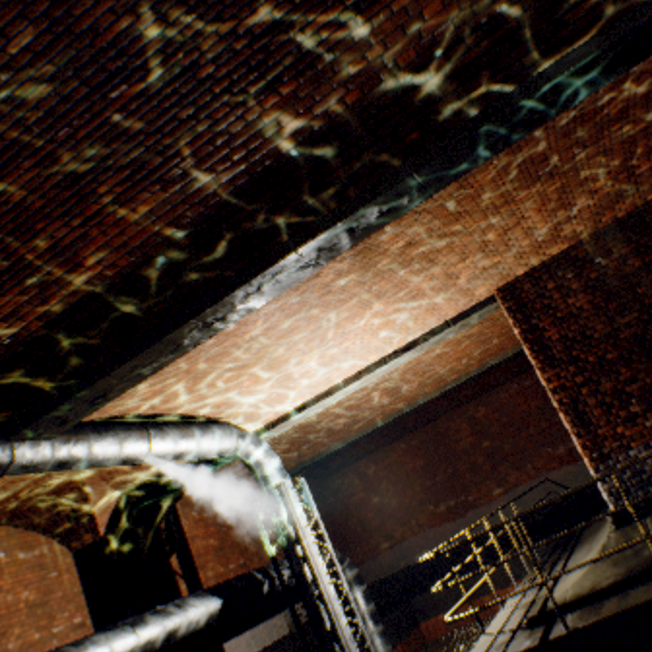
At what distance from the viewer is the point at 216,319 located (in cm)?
631

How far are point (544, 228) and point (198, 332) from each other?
514 cm

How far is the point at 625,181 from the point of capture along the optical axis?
8233 millimetres

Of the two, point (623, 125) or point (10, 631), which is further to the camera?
point (10, 631)

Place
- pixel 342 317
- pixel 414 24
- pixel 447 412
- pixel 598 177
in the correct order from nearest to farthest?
pixel 414 24, pixel 598 177, pixel 342 317, pixel 447 412

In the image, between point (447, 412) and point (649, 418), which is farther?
point (447, 412)

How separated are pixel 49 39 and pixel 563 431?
17.6 m

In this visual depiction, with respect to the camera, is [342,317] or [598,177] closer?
[598,177]

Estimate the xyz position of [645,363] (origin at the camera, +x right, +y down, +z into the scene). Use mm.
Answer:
(4648, 551, 8489)

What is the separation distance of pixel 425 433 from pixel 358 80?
1681 cm

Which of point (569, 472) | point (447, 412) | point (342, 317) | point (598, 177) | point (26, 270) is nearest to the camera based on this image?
point (26, 270)

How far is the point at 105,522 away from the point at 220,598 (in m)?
2.77

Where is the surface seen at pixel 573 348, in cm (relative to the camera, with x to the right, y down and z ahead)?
(377, 34, 899)

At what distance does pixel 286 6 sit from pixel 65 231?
2.38 meters

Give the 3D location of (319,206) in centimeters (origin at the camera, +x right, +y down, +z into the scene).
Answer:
(-3, -104, 548)

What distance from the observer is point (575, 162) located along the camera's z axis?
739 cm

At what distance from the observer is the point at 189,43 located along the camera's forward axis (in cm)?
389

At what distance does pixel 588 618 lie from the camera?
6.56 meters

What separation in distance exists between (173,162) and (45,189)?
0.87m

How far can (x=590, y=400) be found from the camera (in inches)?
345

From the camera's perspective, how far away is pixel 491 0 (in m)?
4.23

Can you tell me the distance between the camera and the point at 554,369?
9.08 meters

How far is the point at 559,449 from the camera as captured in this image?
712 inches
